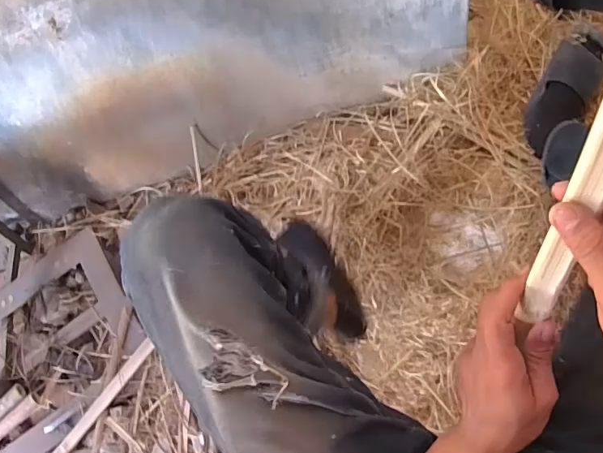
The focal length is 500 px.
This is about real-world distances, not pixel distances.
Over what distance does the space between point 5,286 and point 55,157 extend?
393mm

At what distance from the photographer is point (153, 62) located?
0.853m

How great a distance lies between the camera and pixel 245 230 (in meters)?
0.432

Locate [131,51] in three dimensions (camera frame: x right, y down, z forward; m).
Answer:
(-0.313, -0.297, 0.816)

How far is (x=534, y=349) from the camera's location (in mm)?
335

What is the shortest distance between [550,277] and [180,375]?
0.302 m

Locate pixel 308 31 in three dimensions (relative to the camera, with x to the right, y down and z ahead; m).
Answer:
(0.003, -0.345, 0.851)

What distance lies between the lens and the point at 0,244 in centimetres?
116.8

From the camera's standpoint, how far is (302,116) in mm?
1051

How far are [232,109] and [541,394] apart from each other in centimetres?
83.8

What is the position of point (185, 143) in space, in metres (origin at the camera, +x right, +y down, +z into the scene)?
(-0.258, -0.175, 1.067)

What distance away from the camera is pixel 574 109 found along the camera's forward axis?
91.1 centimetres

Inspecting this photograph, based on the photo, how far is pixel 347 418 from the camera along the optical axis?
43.8cm

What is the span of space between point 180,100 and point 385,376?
0.652 metres

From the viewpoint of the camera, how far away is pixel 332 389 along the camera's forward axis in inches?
17.26

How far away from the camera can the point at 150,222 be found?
1.308ft
